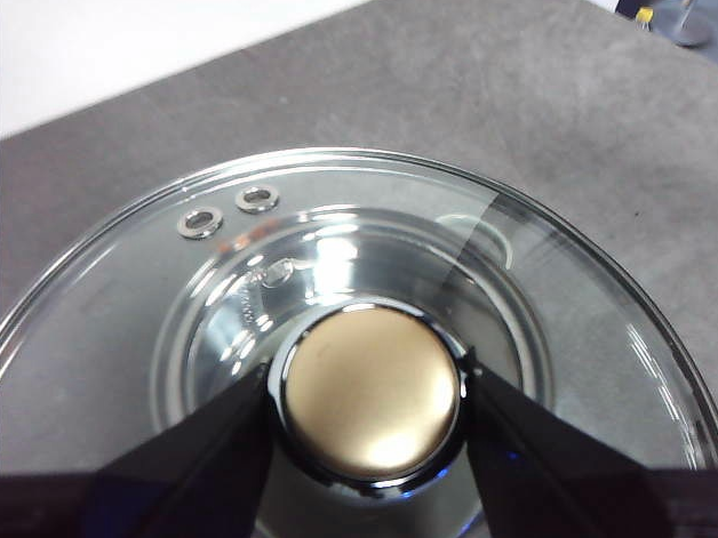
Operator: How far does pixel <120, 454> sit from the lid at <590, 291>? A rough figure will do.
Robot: 7 in
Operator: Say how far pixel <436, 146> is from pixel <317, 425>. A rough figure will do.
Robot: 23 in
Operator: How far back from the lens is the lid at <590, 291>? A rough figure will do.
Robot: 7 in
